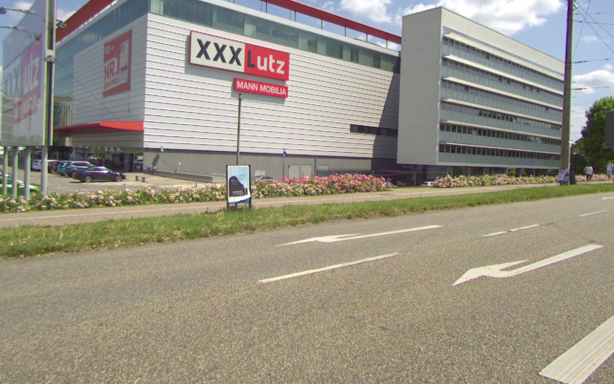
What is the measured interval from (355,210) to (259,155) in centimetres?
5841

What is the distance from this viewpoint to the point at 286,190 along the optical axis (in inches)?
689

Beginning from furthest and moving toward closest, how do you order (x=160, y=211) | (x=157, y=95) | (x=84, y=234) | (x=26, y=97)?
(x=157, y=95) → (x=26, y=97) → (x=160, y=211) → (x=84, y=234)

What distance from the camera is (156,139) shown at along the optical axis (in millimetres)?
57848

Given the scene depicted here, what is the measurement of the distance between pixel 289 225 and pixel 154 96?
5215cm

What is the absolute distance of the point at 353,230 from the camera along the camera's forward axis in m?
10.1

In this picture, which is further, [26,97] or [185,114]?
[185,114]

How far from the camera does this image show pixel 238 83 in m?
65.4

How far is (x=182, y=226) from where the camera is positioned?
8983 mm

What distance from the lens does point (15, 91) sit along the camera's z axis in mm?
14720

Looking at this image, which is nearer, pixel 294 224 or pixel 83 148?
pixel 294 224

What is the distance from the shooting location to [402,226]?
425 inches

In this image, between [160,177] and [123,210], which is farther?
[160,177]

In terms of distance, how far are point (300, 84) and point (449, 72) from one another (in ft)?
80.4

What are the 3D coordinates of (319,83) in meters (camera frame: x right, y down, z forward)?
(2.16, -18.31, 77.34)

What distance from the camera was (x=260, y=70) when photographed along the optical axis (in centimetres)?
6779

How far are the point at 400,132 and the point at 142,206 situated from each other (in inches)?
2736

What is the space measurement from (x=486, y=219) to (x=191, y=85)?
54.6 m

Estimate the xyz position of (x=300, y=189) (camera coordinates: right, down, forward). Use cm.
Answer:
(-26, -11, 1806)

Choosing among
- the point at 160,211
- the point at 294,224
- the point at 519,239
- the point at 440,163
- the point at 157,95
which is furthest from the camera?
the point at 440,163

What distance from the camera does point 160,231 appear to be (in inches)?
336

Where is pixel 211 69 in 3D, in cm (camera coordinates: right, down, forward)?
(-1379, -1695, 6246)

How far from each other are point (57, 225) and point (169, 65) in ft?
179
